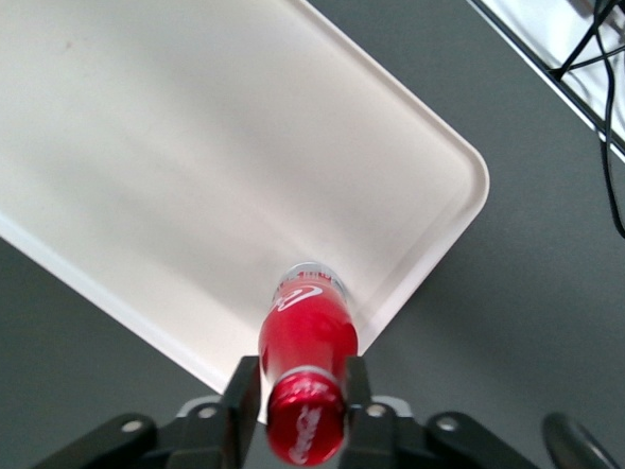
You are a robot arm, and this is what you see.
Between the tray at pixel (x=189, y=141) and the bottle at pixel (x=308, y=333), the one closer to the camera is the bottle.
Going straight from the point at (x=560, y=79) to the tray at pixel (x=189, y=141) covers 29 centimetres.
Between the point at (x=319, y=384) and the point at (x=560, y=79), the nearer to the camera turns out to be the point at (x=319, y=384).
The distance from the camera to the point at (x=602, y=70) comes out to 31 centimetres.
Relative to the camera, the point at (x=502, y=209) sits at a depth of 31 centimetres.
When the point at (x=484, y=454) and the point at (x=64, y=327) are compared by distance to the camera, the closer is the point at (x=484, y=454).
